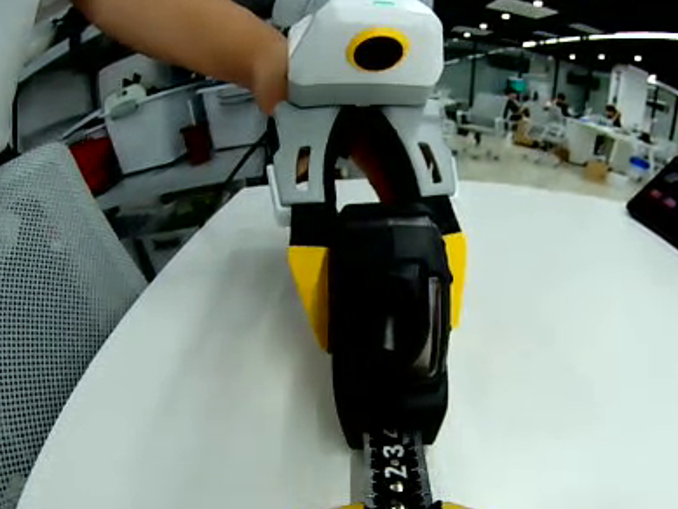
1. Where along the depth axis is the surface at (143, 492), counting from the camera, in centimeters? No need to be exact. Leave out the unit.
12
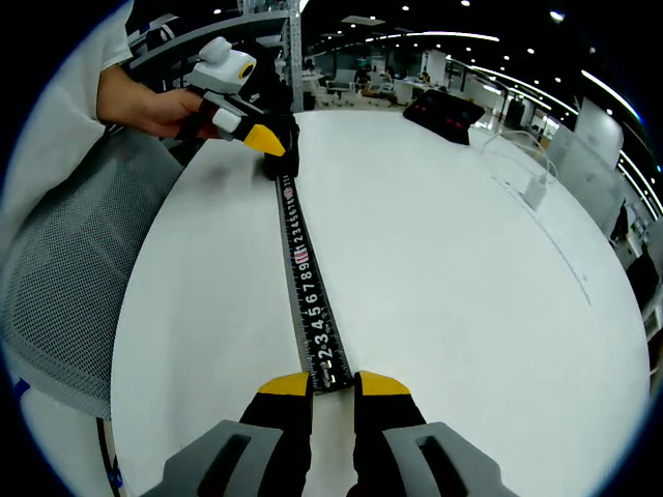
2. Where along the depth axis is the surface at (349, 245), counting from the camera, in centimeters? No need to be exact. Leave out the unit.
19
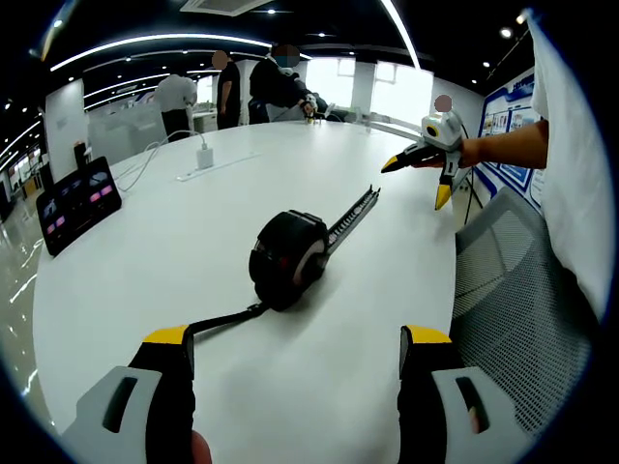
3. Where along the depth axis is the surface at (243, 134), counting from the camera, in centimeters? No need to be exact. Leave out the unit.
88
